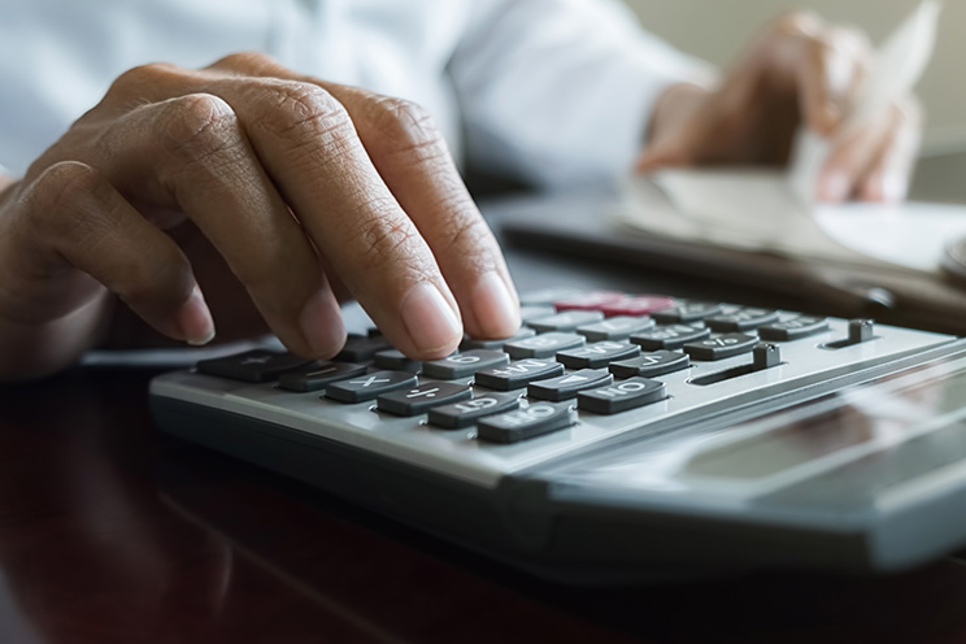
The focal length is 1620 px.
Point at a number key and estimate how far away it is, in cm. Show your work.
Position in the image: (421, 397)
Endpoints: (375, 407), (471, 388)
Size in pixels = sqrt((471 - 375)^2 + (407 - 388)^2) = 98 px
Real size: about 1.5 cm
Distance from the camera = focal length * real size / size in pixels = 1620 * 1.5 / 98 = 24.8 cm
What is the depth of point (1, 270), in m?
0.305
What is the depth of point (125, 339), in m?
0.350
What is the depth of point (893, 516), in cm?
18.7
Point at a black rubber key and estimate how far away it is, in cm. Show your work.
Position in the image: (253, 365)
Endpoints: (196, 368), (317, 362)
Size in pixels = sqrt((317 - 196)^2 + (368 - 362)^2) = 121 px
Real size: about 2.1 cm
Distance from the camera = focal length * real size / size in pixels = 1620 * 2.1 / 121 = 28.1 cm
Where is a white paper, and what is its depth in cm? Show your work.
Position in the image: (871, 92)
Endpoints: (792, 191), (941, 3)
Size in pixels = sqrt((941 - 792)^2 + (191 - 3)^2) = 240 px
Real size: about 7.5 cm
Distance from the camera = focal length * real size / size in pixels = 1620 * 7.5 / 240 = 50.6 cm
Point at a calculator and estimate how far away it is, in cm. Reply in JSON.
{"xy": [713, 431], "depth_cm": 23.2}
